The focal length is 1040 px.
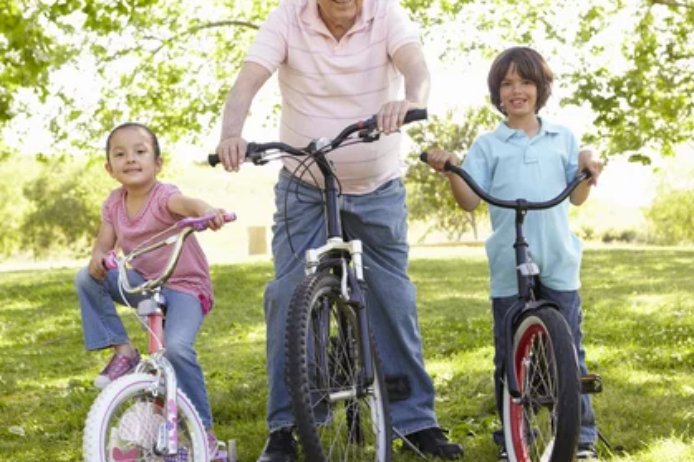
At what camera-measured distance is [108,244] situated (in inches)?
183

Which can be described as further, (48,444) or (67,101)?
(67,101)

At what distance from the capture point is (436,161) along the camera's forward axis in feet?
13.9

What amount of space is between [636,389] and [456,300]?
27.7ft

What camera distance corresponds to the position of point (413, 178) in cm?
4714

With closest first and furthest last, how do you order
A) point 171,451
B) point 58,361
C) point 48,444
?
point 171,451
point 48,444
point 58,361

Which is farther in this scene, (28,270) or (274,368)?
(28,270)

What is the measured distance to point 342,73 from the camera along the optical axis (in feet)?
15.2

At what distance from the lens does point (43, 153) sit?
71.2 ft

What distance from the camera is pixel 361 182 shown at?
4.75 m

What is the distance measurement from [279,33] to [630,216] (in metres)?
64.6

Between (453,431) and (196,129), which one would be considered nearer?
(453,431)

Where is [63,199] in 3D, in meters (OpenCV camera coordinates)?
(-21.47, -2.39, 78.76)

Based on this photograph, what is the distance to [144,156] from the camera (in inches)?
179

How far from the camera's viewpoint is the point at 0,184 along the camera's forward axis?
7534 cm

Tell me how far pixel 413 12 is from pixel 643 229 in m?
43.3

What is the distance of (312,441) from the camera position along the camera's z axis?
12.1 feet

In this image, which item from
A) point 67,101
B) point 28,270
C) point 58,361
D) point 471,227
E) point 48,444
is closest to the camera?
point 48,444

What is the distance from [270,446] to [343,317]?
93cm

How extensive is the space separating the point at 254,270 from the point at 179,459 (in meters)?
17.5

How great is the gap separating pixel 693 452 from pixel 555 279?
3.15ft

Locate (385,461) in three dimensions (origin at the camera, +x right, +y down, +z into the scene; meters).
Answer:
(0.15, 0.89, 4.04)

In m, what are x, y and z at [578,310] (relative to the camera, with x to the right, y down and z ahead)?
(1.04, 0.36, 4.69)
